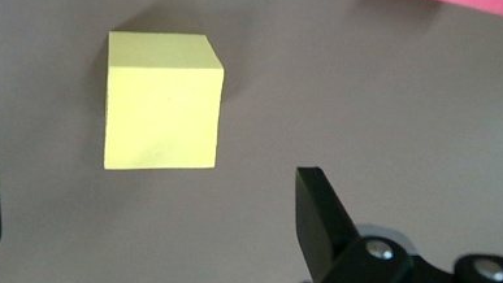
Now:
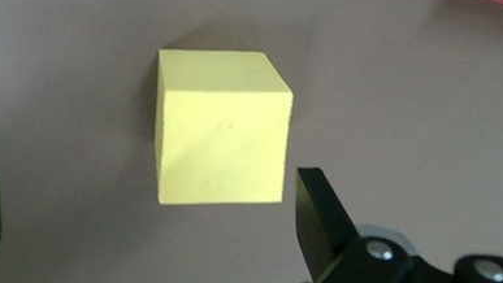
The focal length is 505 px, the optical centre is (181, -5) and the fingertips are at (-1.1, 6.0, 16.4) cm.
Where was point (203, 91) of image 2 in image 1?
[145, 67]
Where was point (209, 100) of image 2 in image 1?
[150, 75]
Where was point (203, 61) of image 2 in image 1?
[148, 42]
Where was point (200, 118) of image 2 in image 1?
[143, 92]
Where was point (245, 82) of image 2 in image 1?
[183, 60]
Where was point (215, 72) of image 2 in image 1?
[157, 51]
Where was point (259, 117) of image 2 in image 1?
[194, 91]
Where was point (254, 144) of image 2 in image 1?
[190, 115]
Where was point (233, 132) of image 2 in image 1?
[172, 104]
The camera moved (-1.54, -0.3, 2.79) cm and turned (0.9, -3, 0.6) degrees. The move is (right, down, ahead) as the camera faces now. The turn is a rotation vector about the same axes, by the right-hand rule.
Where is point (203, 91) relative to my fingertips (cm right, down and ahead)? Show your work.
In image 1: (145, 67)
Lens distortion: small
With the camera's turn undone = (145, 67) rotated by (-0.9, 3, -0.6) degrees = (172, 75)
Parallax in x = 172 − 203 = -31 px
Pixels from centre = 172 − 181 = -9 px
Depth = (focal length × move right − pixels from centre × move ahead) / parallax = (505 × (-1.54) − (-9) × 2.79) / (-31) = (-777.7 − (-25.11)) / (-31) = -752.59 / (-31) = 24.3 cm
Right of the camera = (x − centre x) × depth / focal length = (203 − 181) × 24.3 / 505 = 1.1 cm
Down from the camera = (y − centre y) × depth / focal length = (91 − (-5)) × 24.3 / 505 = 4.6 cm
Offset = (right, down, depth) − fingertips = (1.1, 4.6, 24.3) − (-1.1, 6.0, 16.4) = (2.2, -1.4, 7.9) cm
If I closed now, would that point be between the fingertips? no
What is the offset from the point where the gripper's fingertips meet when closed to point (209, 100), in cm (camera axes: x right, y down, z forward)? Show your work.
In image 1: (150, 75)
Lens distortion: small
With the camera's turn undone = (150, 75) rotated by (-0.9, 3, -0.6) degrees = (177, 83)
Parallax in x = 177 − 209 = -32 px
Pixels from centre = 177 − 181 = -4 px
Depth = (focal length × move right − pixels from centre × move ahead) / parallax = (505 × (-1.54) − (-4) × 2.79) / (-32) = (-777.7 − (-11.16)) / (-32) = -766.54 / (-32) = 24.0 cm
Right of the camera = (x − centre x) × depth / focal length = (209 − 181) × 24.0 / 505 = 1.3 cm
Down from the camera = (y − centre y) × depth / focal length = (100 − (-5)) × 24.0 / 505 = 5.0 cm
Offset = (right, down, depth) − fingertips = (1.3, 5.0, 24.0) − (-1.1, 6.0, 16.4) = (2.4, -1.0, 7.6) cm
If I closed now, would that point be between the fingertips? no
